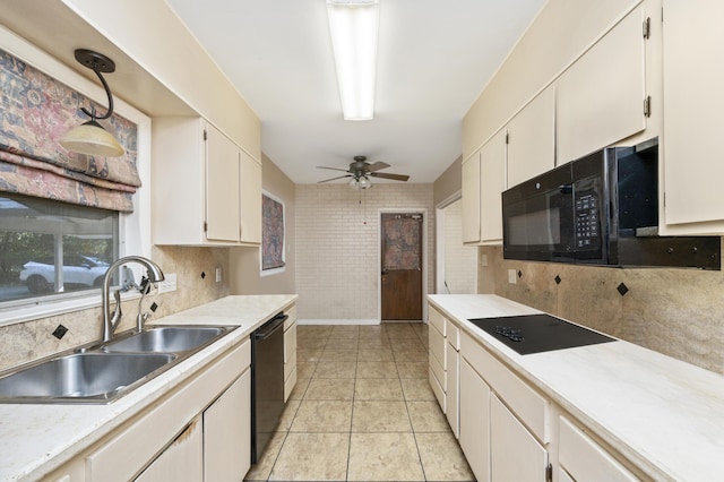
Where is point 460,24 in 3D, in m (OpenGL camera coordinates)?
(0.55, 1.21, -1.68)

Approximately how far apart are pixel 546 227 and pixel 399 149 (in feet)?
8.57

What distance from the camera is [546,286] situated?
2049 millimetres

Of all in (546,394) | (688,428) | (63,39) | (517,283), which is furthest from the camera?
(517,283)

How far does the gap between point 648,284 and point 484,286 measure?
5.64ft

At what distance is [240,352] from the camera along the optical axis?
5.32 feet

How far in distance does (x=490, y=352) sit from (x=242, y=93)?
2.53 metres

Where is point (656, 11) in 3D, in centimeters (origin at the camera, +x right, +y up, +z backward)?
(95, 74, -97)

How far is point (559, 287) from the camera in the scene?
1925mm

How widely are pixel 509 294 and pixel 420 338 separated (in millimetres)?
2243

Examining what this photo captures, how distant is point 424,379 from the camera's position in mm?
3094

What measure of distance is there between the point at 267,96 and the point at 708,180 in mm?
2579

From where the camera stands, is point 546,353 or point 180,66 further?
point 180,66

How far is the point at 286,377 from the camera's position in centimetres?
247

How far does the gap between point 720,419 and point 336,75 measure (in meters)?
2.41

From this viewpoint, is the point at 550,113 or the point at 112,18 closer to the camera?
the point at 112,18

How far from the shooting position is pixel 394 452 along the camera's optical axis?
1.99 m

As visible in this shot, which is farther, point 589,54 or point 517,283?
point 517,283

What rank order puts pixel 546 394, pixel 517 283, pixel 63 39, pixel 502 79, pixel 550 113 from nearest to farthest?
pixel 546 394 < pixel 63 39 < pixel 550 113 < pixel 502 79 < pixel 517 283

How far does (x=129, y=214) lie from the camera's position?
1.79m

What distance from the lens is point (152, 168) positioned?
6.22 ft

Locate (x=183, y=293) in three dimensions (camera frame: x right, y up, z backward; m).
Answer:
(-1.29, -0.38, -2.18)

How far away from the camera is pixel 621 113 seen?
1.10 meters
